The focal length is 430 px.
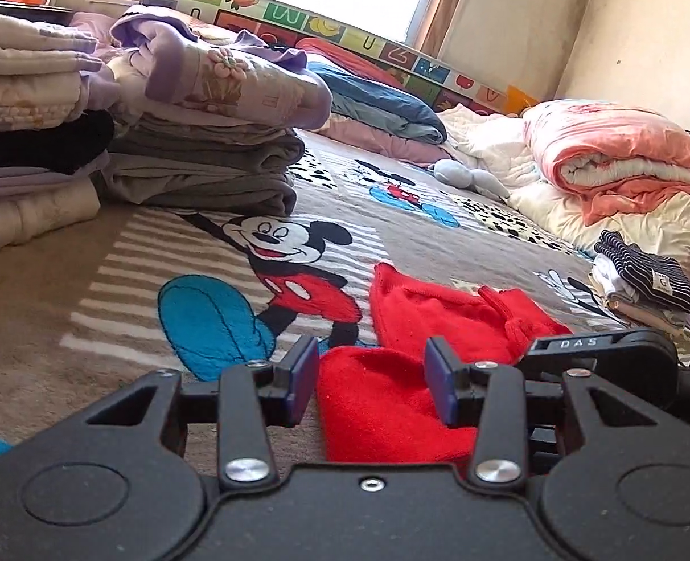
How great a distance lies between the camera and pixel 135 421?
0.078 meters

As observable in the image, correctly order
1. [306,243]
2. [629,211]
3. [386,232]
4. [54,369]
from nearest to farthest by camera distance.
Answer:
1. [54,369]
2. [306,243]
3. [386,232]
4. [629,211]

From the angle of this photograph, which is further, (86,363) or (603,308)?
(603,308)

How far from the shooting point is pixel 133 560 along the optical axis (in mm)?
42

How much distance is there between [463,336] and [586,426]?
315 millimetres

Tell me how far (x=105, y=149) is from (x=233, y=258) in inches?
6.38

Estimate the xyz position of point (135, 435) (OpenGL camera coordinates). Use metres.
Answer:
(-0.038, -0.029, -0.067)

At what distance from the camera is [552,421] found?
86 millimetres

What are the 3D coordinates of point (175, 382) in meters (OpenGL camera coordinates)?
(-0.038, -0.023, -0.088)

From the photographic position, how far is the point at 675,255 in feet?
2.698

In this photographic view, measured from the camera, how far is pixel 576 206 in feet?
3.417

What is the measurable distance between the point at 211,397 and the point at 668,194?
1.272m

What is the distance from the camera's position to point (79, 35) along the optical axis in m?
0.245

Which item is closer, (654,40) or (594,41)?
(654,40)

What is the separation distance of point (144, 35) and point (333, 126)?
0.933 m

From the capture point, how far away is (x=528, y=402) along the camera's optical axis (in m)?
0.088

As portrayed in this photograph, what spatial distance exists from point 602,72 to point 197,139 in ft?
6.578

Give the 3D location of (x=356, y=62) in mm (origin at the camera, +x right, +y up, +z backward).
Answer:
(36, 837, -1483)

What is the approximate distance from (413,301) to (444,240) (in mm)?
261

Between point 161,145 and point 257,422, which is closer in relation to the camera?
point 257,422

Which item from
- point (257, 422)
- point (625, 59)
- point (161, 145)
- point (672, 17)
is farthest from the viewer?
point (625, 59)

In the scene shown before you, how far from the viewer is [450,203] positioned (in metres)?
0.934

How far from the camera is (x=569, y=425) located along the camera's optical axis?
74mm
